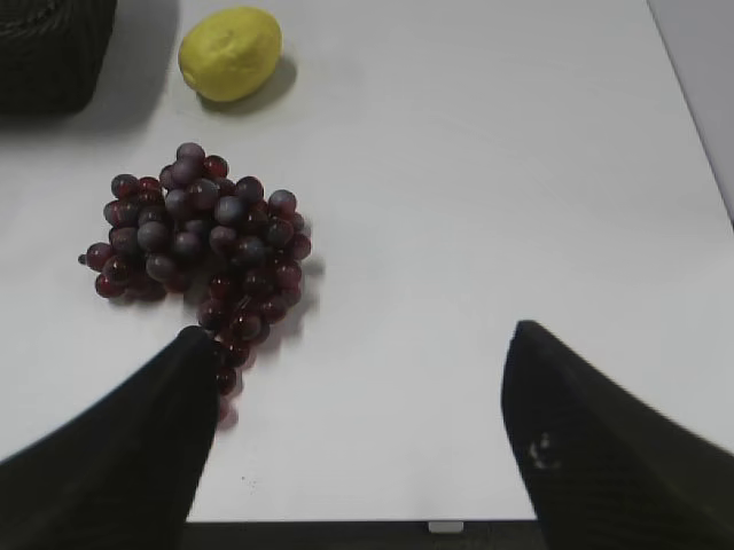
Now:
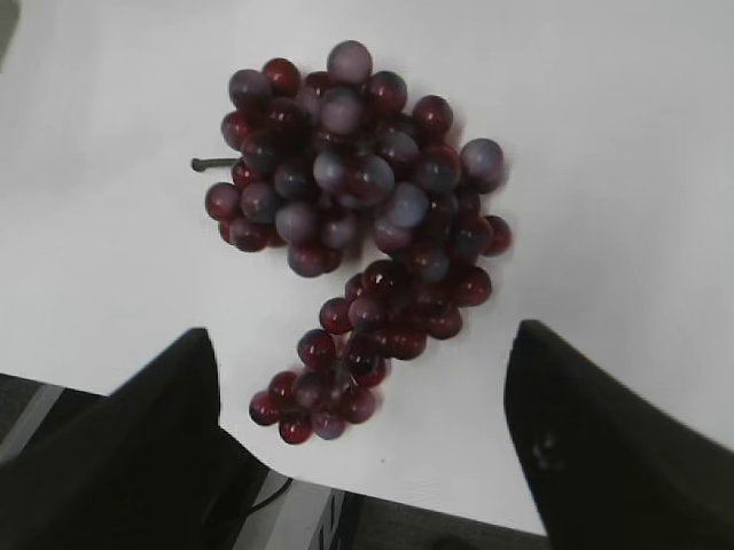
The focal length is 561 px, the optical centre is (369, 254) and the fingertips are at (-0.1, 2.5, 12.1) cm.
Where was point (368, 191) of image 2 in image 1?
[201, 198]
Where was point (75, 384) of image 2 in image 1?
out of view
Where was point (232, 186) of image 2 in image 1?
[108, 245]
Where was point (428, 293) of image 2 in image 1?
[253, 274]
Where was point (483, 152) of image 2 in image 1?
[282, 196]
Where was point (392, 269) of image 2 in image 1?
[229, 273]
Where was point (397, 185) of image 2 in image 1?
[221, 196]
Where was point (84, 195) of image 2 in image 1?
out of view
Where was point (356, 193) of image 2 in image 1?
[193, 206]
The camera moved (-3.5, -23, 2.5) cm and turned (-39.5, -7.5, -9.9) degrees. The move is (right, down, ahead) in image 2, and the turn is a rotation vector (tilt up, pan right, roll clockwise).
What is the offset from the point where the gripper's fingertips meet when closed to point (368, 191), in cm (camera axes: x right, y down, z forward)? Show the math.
Match in image 1: (201, 198)
Lens distortion: small
With the camera's turn undone = (201, 198) rotated by (39.5, 7.5, 9.9) degrees = (288, -336)
Disparity in y = -336 − 191 = -527 px
Pixels from centre = -336 − 254 = -590 px
Depth = (focal length × move down − pixels from centre × move ahead) ÷ disparity = (561 × (-23) − (-590) × 2.5) ÷ (-527) = (-12903 − (-1475)) ÷ (-527) = -11428 ÷ (-527) = 21.7 cm
Right of the camera = (x − centre x) × depth ÷ focal length = (368 − 369) × 21.7 ÷ 561 = 0.0 cm
Down from the camera = (y − centre y) × depth ÷ focal length = (191 − 254) × 21.7 ÷ 561 = -2.4 cm
From the fingertips = (right, down, depth) − fingertips = (0.0, -2.4, 21.7) − (-0.1, 2.5, 12.1) = (0.1, -4.9, 9.6) cm
Would closing now pinch that exact spot? no
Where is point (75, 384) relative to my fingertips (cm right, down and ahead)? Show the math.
Match in image 1: out of view, so can't triangulate
Depth ≈ 31.6 cm
Right of the camera ≈ -16.4 cm
Down from the camera ≈ 7.3 cm
From the fingertips = (right, down, depth) − fingertips = (-16.4, 7.3, 31.6) − (-0.1, 2.5, 12.1) = (-16.3, 4.8, 19.5) cm
Would closing now pinch that exact spot? no
